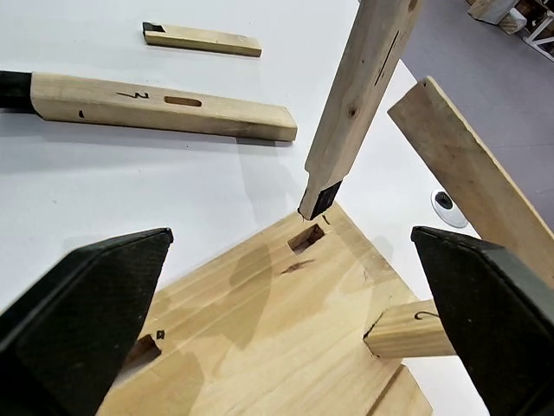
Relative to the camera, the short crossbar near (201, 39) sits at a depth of 12.5 inches.
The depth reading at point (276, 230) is 8.2 inches.
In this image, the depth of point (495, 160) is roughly 5.3 inches.
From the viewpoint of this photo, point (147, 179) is 8.7 inches away.
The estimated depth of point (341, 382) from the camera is 6.9 inches.
